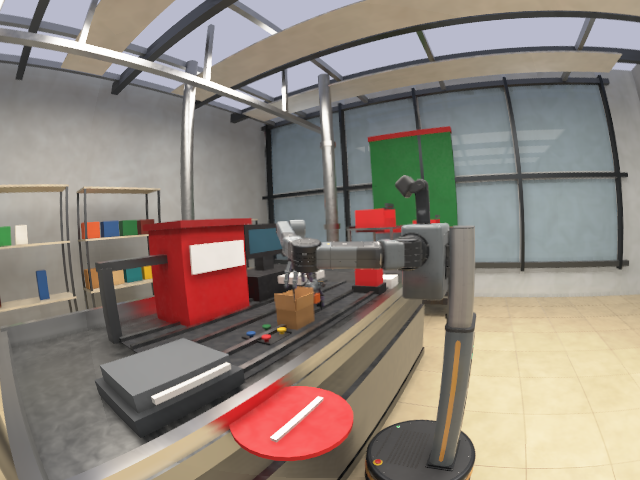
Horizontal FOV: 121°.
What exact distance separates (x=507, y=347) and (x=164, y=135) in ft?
20.20

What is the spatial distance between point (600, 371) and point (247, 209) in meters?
6.84

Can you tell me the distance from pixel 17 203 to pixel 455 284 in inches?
193.49

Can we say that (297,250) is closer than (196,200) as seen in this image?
Yes

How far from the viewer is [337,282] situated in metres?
2.75

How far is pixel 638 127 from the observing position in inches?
119.02

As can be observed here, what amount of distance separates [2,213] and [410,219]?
21.668 ft

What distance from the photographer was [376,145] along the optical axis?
5641 millimetres

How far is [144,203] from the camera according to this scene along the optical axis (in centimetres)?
452.6

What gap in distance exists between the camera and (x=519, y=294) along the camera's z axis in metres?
4.58

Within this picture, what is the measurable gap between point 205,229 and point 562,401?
2.92 meters

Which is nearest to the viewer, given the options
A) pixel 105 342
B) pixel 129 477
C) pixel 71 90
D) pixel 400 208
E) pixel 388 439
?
pixel 129 477

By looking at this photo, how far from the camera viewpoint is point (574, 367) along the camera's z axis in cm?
201.5

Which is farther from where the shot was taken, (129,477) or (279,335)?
(279,335)

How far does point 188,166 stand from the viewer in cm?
369.3

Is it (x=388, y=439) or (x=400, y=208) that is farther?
(x=400, y=208)

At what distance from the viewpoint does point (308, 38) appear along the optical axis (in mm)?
3104

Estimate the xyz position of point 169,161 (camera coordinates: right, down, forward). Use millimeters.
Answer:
(-2740, -1429, 4937)

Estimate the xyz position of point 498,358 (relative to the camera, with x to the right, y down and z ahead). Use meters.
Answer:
(1.850, 1.228, 2.605)

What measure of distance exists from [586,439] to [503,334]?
211.8cm

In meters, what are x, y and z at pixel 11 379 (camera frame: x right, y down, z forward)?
(-1.073, 0.485, 0.576)

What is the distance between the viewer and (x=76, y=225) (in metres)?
3.47

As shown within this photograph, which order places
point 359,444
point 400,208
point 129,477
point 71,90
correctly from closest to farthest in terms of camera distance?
point 129,477
point 359,444
point 71,90
point 400,208
